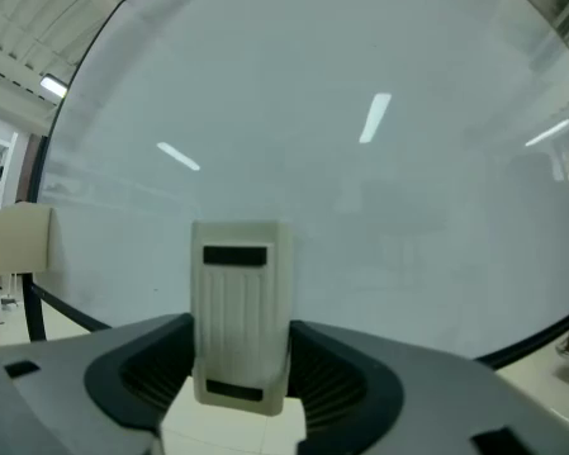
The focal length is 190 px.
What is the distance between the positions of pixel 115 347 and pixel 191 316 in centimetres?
4.5

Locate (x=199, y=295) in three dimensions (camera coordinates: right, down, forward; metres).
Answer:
(-0.041, 0.035, 0.086)

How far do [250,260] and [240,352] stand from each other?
4.8 cm

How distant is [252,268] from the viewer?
0.09 m

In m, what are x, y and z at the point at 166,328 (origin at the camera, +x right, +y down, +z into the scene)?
(-0.050, 0.046, 0.069)

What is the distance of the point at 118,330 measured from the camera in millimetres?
53

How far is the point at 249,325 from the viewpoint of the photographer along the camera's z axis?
0.08m

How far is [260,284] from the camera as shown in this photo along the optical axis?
0.282 feet

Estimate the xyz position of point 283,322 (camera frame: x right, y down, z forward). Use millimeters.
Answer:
(1, 45, 87)

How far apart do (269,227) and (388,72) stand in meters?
0.16

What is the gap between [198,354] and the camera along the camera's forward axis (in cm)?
8.5

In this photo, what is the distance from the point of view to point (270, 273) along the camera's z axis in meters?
0.09

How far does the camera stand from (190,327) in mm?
84

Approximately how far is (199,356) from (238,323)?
0.03m

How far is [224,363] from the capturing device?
84 millimetres

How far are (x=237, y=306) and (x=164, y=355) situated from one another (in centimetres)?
3.9

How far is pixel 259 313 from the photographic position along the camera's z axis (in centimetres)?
8.5

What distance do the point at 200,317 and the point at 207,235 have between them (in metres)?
0.04
